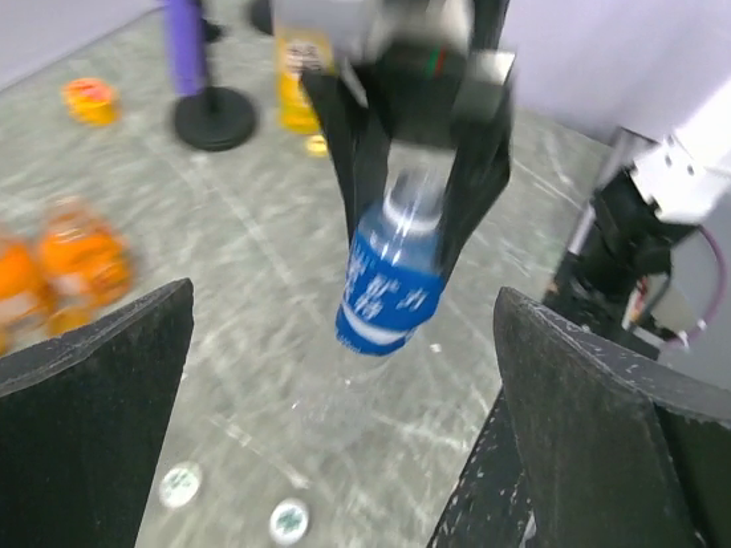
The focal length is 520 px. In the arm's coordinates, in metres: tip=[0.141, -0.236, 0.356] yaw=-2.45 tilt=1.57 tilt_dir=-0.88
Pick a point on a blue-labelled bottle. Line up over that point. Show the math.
Blue-labelled bottle: at (394, 283)
Where the gripper would land: (307, 521)
Offset right in the picture ≈ 0.031 m
Offset up in the picture ≈ 0.066 m
Picture right, in the arm's axes = (cos(yaw), sin(yaw)) = (cos(-2.45), sin(-2.45)) = (-0.770, -0.638)
Picture up, in the arm's axes = (-sin(yaw), cos(yaw)) = (0.638, -0.770)
Move = offset right × picture right + offset up × picture up = 0.031 × (-0.770, -0.638) + 0.066 × (0.638, -0.770) = (0.018, -0.071) m
Goal = tip + move = (0.141, -0.236) + (0.018, -0.071) = (0.159, -0.307) m
Distance to move = √(0.018² + (-0.071)²) = 0.073 m
Lined up before moving (within 0.02 m)? 0.073 ≥ 0.02, so no
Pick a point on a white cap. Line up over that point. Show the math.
White cap: at (291, 518)
Where the gripper would land: (307, 521)
Offset right in the picture ≈ -0.012 m
Offset up in the picture ≈ 0.002 m
Picture right, in the arm's axes = (cos(yaw), sin(yaw)) = (cos(-2.45), sin(-2.45)) = (-0.770, -0.638)
Picture up, in the arm's axes = (-sin(yaw), cos(yaw)) = (0.638, -0.770)
Move = offset right × picture right + offset up × picture up = -0.012 × (-0.770, -0.638) + 0.002 × (0.638, -0.770) = (0.011, 0.006) m
Goal = tip + move = (0.141, -0.236) + (0.011, 0.006) = (0.152, -0.230) m
Distance to move = √(0.011² + 0.006²) = 0.013 m
Lined up before moving (within 0.02 m)? 0.013 < 0.02, so yes
